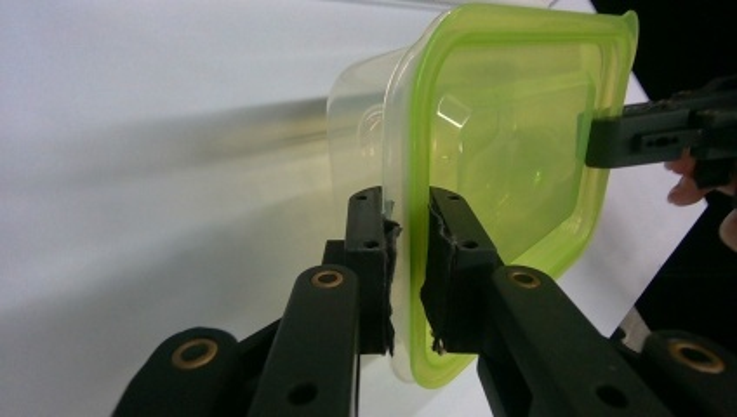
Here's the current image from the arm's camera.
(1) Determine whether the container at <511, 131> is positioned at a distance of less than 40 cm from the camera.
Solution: Yes
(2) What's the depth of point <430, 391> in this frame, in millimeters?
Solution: 159
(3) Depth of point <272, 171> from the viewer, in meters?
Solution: 0.157
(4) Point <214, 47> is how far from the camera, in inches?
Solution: 6.4
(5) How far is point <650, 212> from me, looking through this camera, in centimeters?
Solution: 35.3
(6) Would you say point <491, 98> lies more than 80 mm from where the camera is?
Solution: Yes
